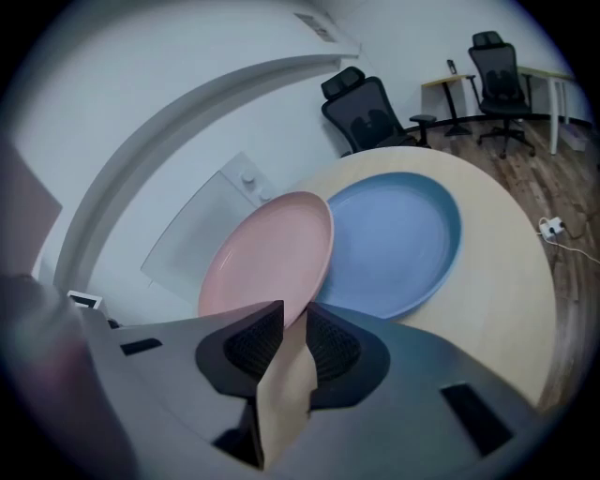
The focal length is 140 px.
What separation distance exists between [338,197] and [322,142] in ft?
3.363

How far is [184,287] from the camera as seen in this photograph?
0.315 meters

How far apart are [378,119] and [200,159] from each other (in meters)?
1.201

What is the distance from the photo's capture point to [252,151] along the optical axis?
29.43 inches

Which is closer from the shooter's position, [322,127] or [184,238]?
[184,238]

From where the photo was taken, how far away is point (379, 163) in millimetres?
325

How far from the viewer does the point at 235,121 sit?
663 millimetres

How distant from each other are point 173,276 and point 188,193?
49.7 cm

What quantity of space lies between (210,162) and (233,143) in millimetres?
175

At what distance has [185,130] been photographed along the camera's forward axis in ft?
1.730

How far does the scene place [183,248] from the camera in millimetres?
310

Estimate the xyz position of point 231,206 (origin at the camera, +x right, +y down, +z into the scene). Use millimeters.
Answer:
(-188, -81, 371)

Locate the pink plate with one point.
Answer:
(273,250)

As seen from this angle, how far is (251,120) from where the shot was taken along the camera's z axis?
2.331 ft

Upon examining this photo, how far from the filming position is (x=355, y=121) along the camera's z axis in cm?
84.3

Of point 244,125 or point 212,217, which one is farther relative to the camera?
point 244,125

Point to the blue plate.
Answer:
(398, 243)

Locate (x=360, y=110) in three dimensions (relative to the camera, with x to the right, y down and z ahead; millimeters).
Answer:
(455, -921, 785)

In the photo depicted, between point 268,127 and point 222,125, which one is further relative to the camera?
point 268,127
